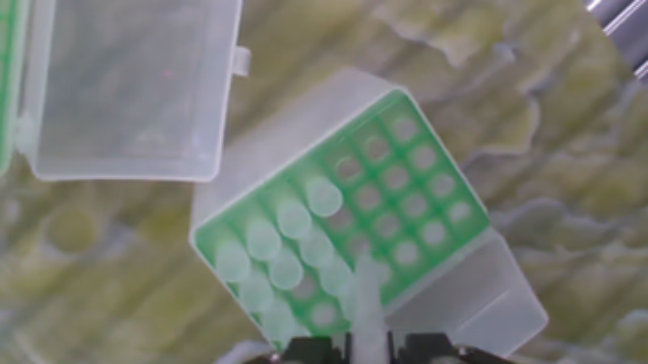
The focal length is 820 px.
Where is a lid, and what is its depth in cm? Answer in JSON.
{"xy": [136, 59], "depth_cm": 42.7}
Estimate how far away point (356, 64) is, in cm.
52.2
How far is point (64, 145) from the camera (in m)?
0.386
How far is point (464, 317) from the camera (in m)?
0.499
